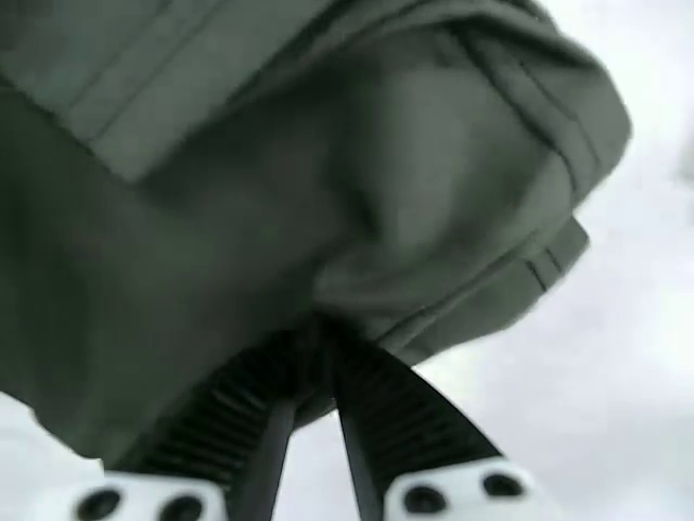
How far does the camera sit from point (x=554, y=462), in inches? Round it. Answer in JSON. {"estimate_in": 8}
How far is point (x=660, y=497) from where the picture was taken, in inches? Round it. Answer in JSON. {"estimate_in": 8}
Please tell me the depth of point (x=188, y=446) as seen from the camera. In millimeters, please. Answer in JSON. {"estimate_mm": 84}
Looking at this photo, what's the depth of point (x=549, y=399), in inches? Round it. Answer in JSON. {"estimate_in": 7}
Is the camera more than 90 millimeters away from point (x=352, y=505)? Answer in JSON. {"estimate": true}
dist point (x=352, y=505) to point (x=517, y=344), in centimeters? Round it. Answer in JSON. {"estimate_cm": 10}
